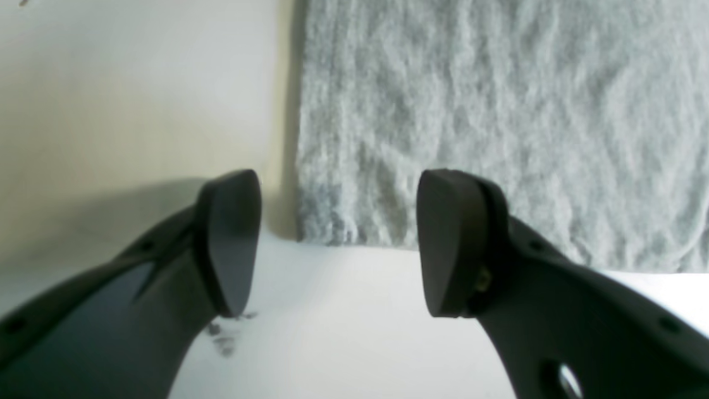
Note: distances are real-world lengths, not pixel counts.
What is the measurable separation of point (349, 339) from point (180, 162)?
91 millimetres

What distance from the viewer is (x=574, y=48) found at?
0.197 meters

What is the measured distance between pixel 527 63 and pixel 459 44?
4.3 cm

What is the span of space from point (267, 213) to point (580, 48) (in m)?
0.197

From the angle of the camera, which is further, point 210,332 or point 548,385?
point 210,332

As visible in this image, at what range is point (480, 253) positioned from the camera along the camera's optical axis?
78 mm

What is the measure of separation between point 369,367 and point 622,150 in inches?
7.58

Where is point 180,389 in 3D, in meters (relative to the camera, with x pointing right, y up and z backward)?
(-0.059, -0.064, -0.112)

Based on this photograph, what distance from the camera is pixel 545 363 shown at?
70 millimetres

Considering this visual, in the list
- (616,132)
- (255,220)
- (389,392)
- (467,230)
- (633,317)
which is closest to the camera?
(633,317)

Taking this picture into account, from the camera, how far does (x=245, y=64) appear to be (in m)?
0.128

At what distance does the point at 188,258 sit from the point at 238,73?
7.9 centimetres

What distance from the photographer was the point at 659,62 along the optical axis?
0.227 metres

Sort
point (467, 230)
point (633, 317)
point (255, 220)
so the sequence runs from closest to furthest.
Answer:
point (633, 317) < point (467, 230) < point (255, 220)

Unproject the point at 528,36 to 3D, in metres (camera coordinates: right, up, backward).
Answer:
(0.090, 0.085, -0.184)

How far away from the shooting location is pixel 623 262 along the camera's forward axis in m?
0.196

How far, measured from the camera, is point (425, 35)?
15.9 centimetres

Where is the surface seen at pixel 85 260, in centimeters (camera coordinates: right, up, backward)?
(-8.6, -1.9, -10.6)

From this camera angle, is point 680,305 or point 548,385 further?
point 680,305

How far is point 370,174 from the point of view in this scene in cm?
14.2

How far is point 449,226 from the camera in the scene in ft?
0.273

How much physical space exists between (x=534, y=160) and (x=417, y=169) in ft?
0.233

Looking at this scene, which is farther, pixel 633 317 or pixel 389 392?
pixel 389 392
